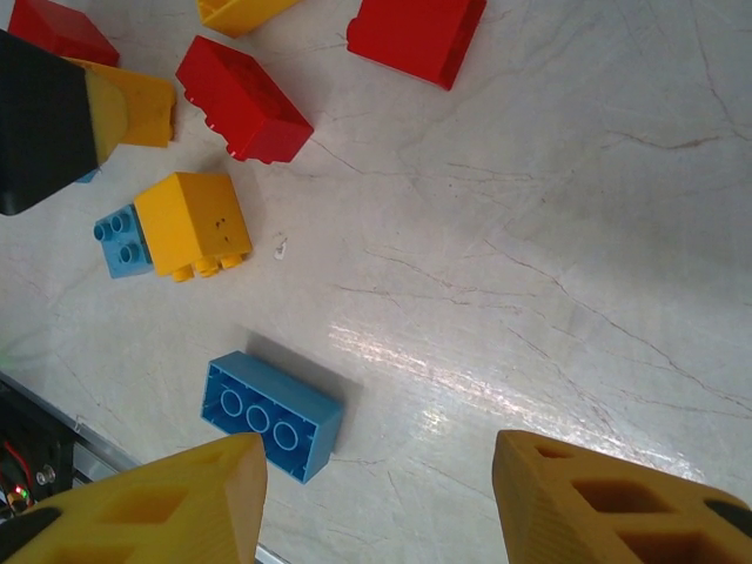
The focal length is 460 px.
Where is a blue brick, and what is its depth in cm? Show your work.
Location: (270, 414)
Opposite edges: (205, 379), (334, 448)
Size in the image = √((334 - 205)² + (448 - 379)²) = 146 px
Physical size ≈ 6.8 cm
Depth = focal length · physical size / size in the image = 460 · 6.8 / 146 = 21.4 cm
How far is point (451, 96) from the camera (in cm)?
16.7
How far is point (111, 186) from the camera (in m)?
0.26
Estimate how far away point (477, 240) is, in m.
0.17
